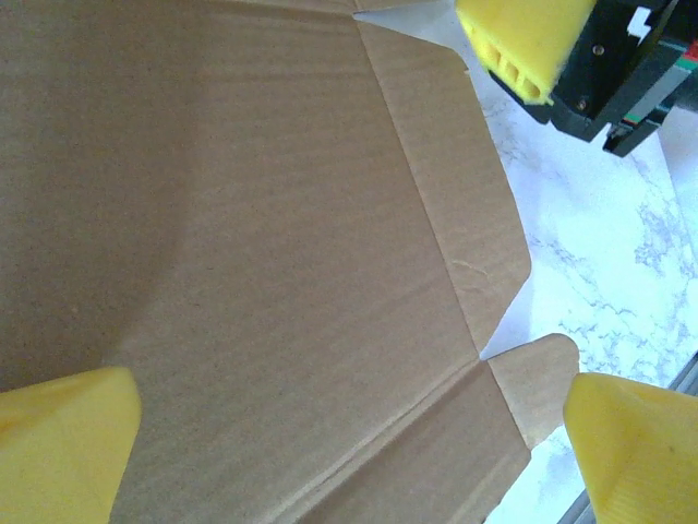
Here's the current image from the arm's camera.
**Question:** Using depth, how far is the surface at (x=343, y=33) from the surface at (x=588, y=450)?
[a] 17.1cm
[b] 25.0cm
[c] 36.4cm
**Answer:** a

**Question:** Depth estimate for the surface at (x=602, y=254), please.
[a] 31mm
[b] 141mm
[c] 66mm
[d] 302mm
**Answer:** d

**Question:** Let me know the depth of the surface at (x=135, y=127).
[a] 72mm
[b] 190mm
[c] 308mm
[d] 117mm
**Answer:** d

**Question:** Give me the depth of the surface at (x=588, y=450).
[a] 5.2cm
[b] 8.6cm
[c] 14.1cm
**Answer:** b

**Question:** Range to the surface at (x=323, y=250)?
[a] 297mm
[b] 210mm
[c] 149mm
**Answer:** c

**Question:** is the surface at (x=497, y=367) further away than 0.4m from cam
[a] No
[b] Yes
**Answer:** a

